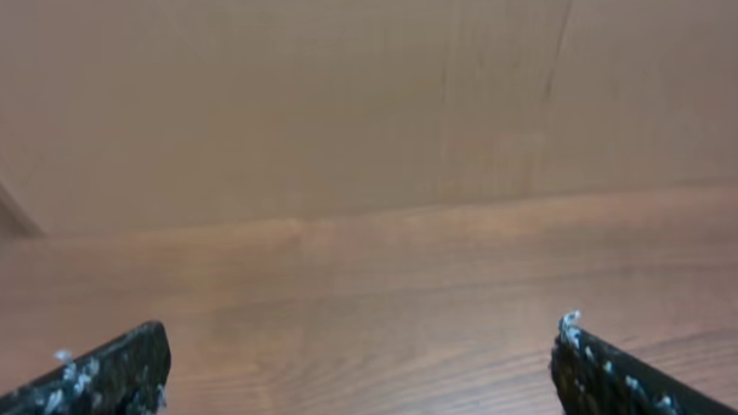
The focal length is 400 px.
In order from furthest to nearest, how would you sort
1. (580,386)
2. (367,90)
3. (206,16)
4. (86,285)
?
(86,285)
(367,90)
(206,16)
(580,386)

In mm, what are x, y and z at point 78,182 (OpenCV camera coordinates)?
(-461, -39, 614)

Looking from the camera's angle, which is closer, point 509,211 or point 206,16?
point 206,16

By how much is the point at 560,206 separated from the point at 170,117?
0.609m

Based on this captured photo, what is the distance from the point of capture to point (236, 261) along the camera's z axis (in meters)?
0.600

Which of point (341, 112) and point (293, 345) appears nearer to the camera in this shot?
point (293, 345)

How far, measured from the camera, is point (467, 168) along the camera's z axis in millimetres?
619

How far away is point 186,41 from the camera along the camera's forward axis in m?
0.480

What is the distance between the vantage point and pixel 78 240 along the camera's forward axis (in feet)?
2.158

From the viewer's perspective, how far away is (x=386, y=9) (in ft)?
1.523

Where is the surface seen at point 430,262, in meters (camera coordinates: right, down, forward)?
(0.088, 0.080, 0.573)

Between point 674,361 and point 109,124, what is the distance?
0.773 meters

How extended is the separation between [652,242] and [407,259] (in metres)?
0.357

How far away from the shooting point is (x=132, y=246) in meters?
0.639

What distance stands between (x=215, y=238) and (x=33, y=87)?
0.314 m

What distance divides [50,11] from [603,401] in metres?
0.626

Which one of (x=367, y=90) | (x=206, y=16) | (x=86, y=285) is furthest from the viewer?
(x=86, y=285)

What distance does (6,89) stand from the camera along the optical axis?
0.515 metres

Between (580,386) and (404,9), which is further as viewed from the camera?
(404,9)

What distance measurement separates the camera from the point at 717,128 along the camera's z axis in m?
0.587

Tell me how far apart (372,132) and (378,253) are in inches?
7.01

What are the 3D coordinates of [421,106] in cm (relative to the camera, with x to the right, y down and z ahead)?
(7.3, -14.1, 54.8)

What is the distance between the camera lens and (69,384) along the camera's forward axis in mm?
64
